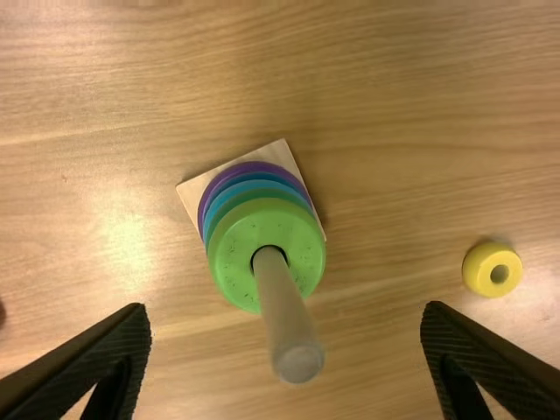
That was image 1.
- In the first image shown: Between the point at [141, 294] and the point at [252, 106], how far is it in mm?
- 167 mm
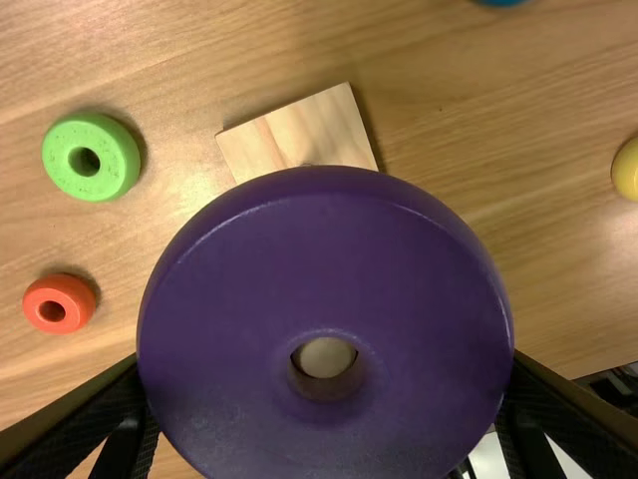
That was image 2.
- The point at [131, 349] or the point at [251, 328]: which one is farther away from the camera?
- the point at [131, 349]
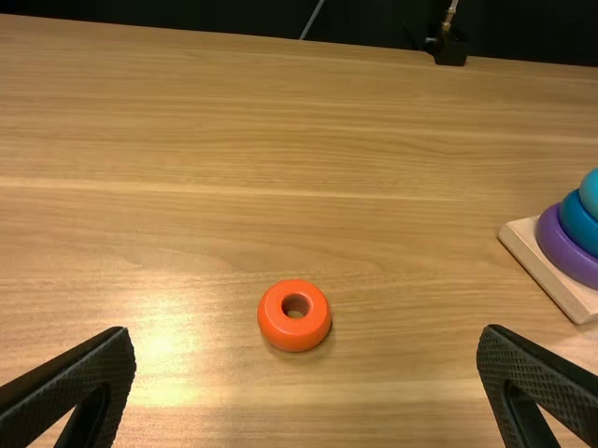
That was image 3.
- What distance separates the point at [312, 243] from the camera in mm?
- 272 mm
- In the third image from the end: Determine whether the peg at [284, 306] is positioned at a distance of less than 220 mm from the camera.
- yes
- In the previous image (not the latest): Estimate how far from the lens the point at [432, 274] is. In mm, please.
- 72 mm
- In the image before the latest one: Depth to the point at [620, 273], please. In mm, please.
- 304 mm
